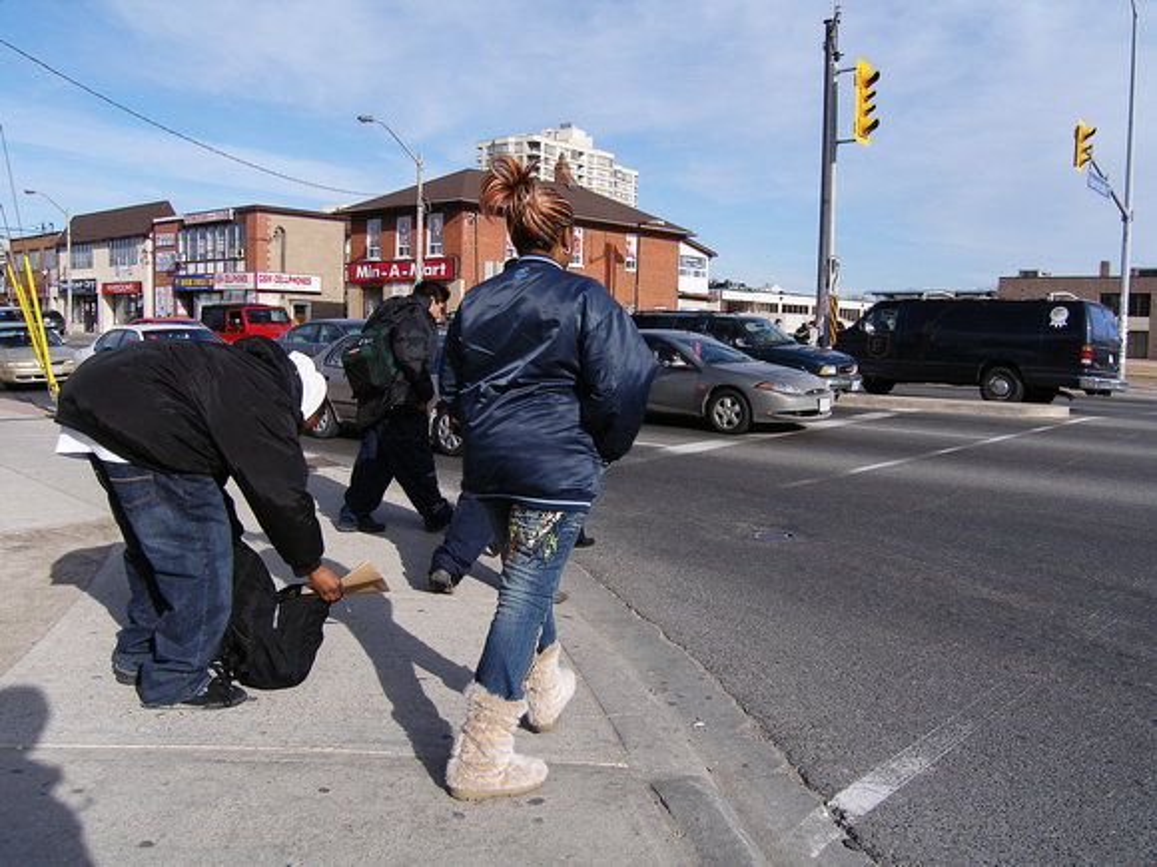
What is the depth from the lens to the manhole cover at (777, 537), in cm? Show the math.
Edges: (754, 535), (796, 537)
True size across the view ≈ 31.2 cm
Size in the image = sqrt((796 - 754)^2 + (537 - 535)^2) = 42 px
Focal length ≈ 930 px
Distance = focal length * true size / size in the image = 930 * 31.2 / 42 = 690.9 cm
